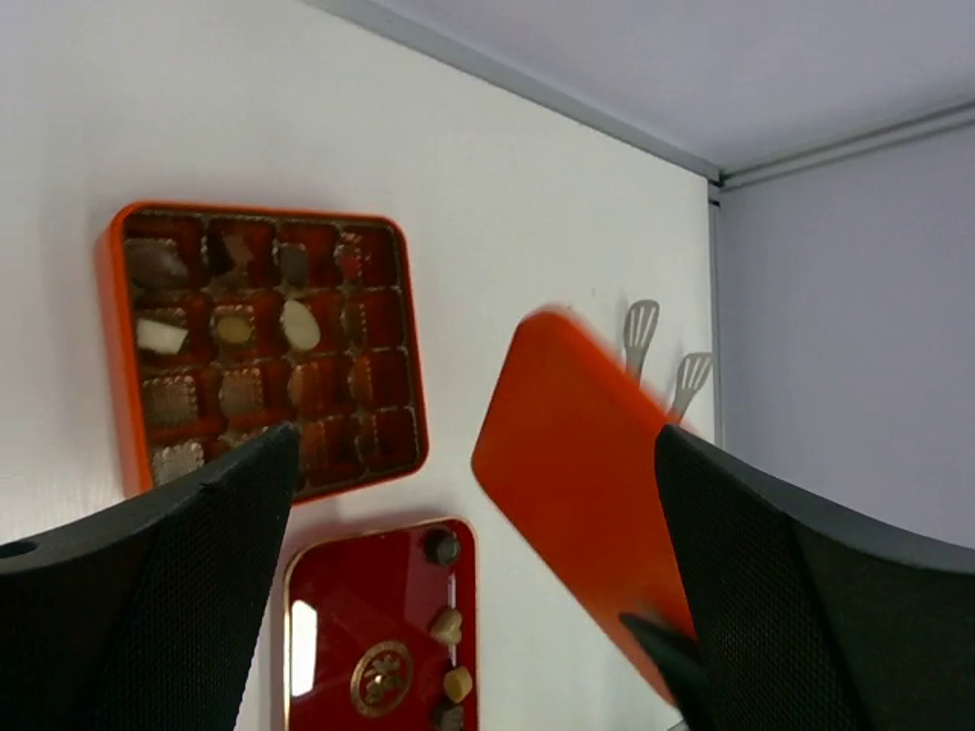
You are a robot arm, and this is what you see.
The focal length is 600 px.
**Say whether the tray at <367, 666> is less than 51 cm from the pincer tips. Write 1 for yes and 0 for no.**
1

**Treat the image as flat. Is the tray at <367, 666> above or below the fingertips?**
below

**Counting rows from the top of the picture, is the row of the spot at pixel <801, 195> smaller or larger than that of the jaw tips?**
smaller

